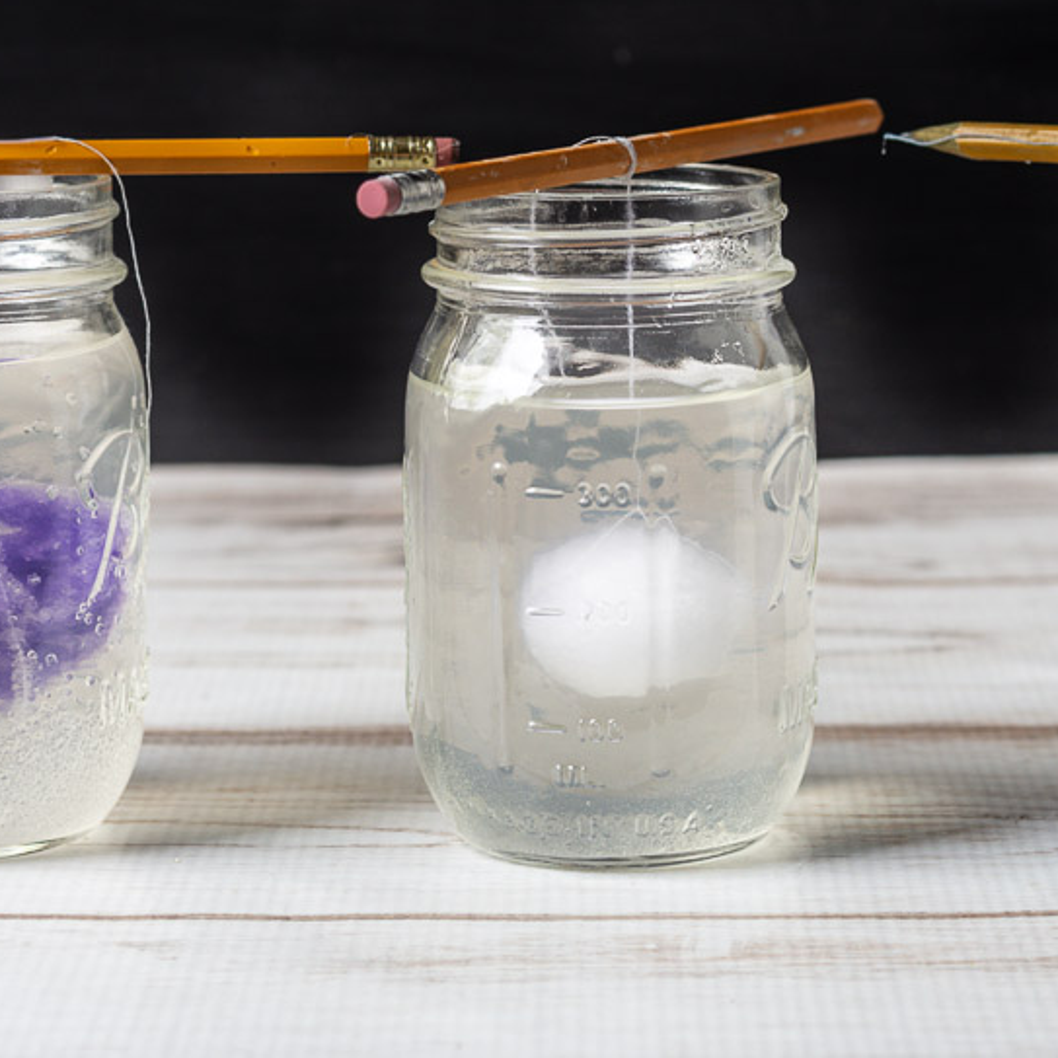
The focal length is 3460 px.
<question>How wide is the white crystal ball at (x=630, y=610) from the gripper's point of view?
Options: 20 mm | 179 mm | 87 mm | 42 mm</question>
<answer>42 mm</answer>
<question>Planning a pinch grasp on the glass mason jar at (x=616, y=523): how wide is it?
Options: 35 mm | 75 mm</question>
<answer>75 mm</answer>
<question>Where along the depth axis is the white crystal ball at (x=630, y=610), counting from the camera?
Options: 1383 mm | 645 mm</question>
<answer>645 mm</answer>
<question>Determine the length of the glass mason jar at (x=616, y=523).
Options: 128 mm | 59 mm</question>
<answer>128 mm</answer>
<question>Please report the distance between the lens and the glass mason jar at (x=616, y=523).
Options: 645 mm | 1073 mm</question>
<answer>645 mm</answer>
